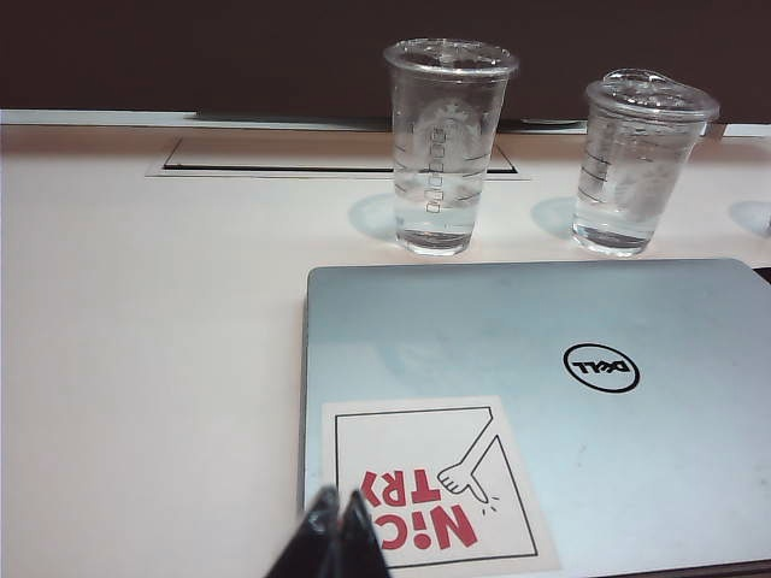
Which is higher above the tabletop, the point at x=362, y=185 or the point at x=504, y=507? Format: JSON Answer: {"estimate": "point at x=504, y=507"}
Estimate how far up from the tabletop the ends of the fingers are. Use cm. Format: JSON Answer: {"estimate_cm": 14}
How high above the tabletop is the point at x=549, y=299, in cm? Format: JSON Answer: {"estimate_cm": 2}
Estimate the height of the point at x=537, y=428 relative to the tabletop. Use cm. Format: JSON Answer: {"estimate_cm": 2}
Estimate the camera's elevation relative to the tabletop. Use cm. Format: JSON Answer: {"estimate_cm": 22}
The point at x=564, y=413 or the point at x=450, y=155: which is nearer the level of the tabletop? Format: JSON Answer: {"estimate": "point at x=564, y=413"}
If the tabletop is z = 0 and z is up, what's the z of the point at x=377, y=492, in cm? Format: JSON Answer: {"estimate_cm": 2}
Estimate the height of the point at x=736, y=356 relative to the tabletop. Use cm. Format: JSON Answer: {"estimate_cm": 2}
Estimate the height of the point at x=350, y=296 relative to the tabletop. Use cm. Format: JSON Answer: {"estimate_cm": 2}
